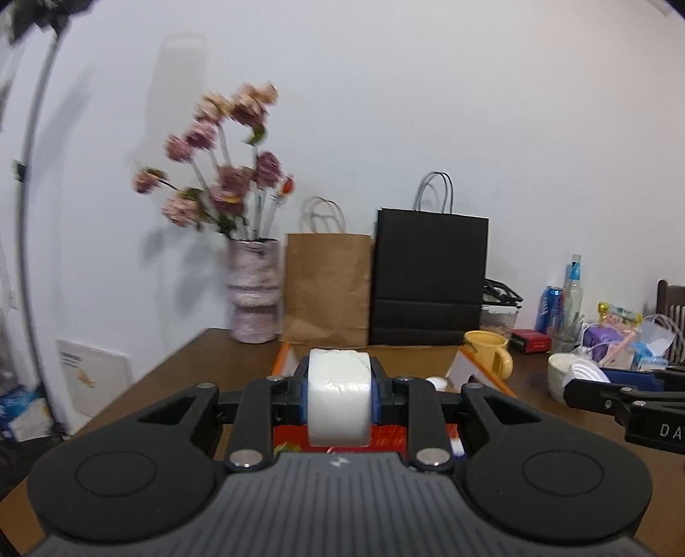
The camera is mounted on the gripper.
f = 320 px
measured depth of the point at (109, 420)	34.4 cm
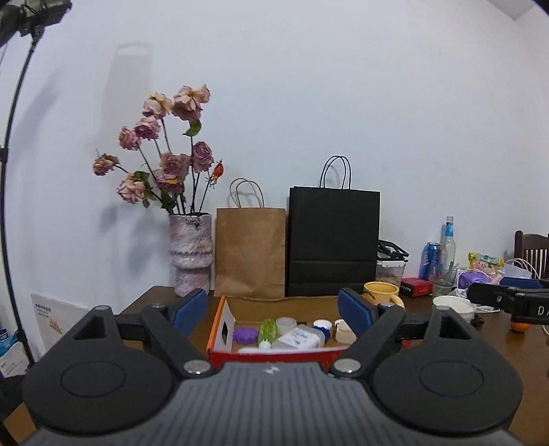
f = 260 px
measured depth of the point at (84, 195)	74.8 cm
